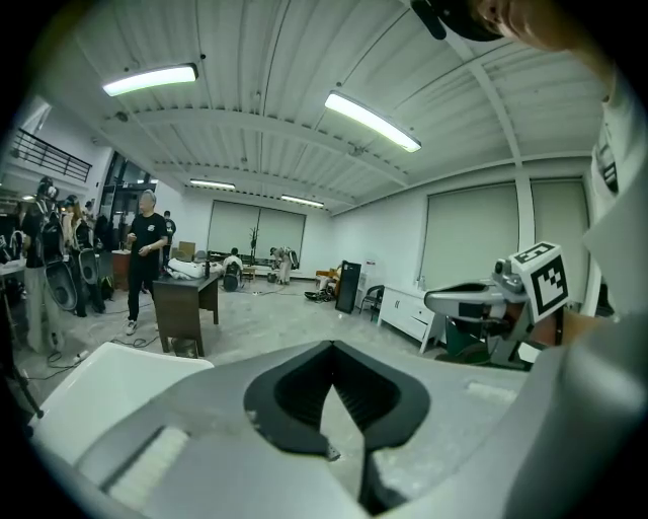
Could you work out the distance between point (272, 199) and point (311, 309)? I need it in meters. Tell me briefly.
The estimated distance from point (311, 309) to point (272, 199) is 3.81 m.
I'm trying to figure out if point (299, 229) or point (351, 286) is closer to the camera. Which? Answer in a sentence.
In the depth comparison of point (299, 229) and point (351, 286), the closer one is point (351, 286).
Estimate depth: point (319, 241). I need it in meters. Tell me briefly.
The camera's distance to point (319, 241) comes out to 5.33 m.
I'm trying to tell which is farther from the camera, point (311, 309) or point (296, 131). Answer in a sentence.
Between point (311, 309) and point (296, 131), the greater distance from the camera belongs to point (311, 309).
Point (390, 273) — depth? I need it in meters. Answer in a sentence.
In this image, the depth of point (390, 273) is roughly 3.01 m.
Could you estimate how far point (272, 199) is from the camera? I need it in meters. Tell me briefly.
Point (272, 199) lies at roughly 4.71 m from the camera.
